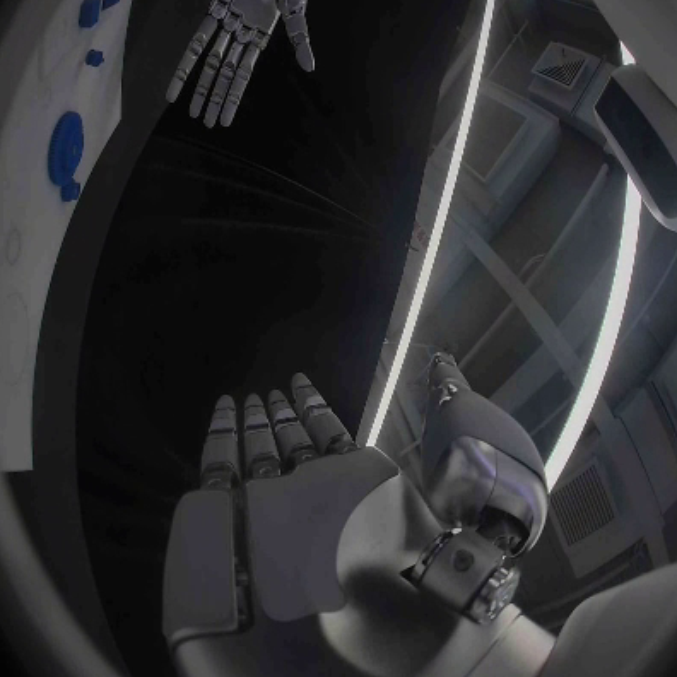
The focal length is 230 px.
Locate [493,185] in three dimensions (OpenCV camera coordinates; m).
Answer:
(1.470, -1.166, 1.676)

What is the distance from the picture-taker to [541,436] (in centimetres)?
157.9

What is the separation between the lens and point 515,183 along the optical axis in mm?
1608

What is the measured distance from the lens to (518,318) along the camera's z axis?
5.732ft

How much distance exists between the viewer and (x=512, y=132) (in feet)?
4.941

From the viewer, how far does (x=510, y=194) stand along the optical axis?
1.668m

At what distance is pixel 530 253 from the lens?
5.201 ft

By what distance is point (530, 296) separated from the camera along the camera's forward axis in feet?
5.367

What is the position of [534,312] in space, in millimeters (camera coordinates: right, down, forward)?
(1783, -165, 1615)

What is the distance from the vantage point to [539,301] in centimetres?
157.3

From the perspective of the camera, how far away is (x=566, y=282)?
50.22 inches

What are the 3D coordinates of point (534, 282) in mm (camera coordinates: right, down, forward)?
(1791, -383, 1598)
